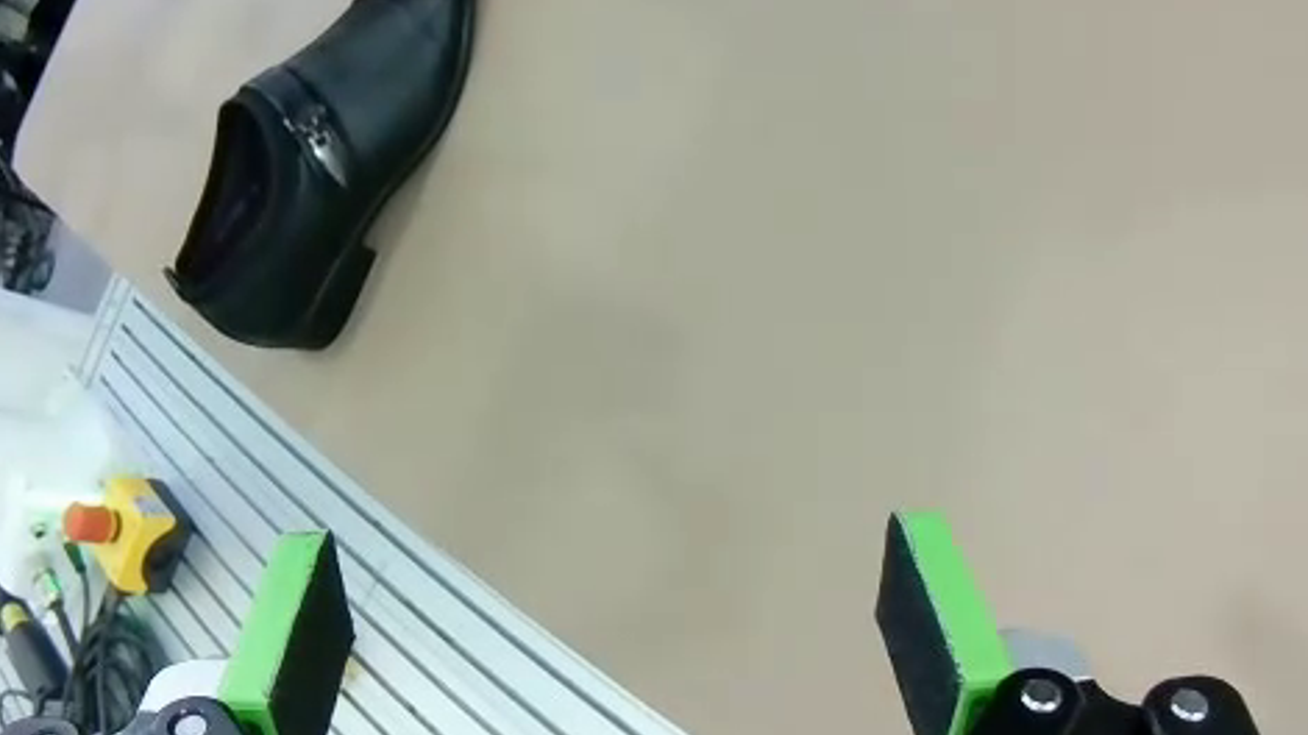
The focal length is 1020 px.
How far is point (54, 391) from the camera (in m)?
0.976
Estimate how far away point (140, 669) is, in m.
0.794
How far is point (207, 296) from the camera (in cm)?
52.7
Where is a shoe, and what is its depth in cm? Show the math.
Pixel: (327, 135)
Endpoints: (251, 82), (417, 167)
Apparent size = √((417 − 251)² + (167 − 82)²) = 186 px
Real size ≈ 10.5 cm
Depth = focal length × real size ÷ apparent size = 1020 × 10.5 ÷ 186 = 57.6 cm
